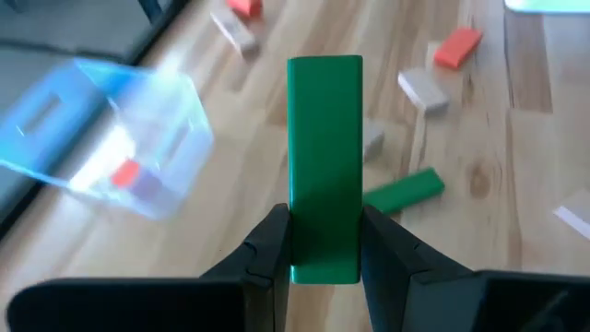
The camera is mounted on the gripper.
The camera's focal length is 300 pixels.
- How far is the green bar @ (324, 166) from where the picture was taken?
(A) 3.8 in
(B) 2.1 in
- (A) 3.8 in
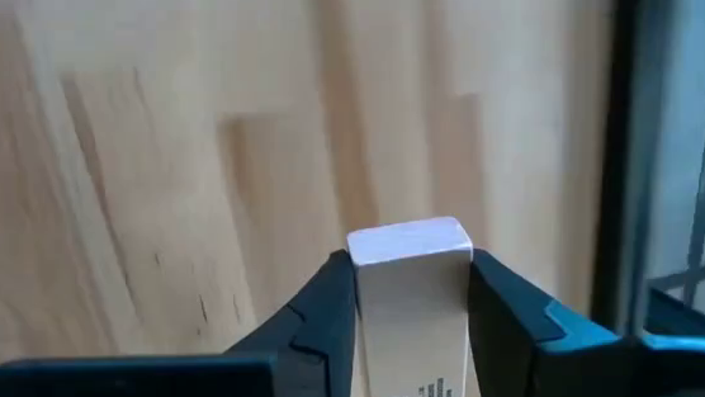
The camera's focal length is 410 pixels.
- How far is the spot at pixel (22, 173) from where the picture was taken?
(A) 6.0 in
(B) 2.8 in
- (A) 6.0 in
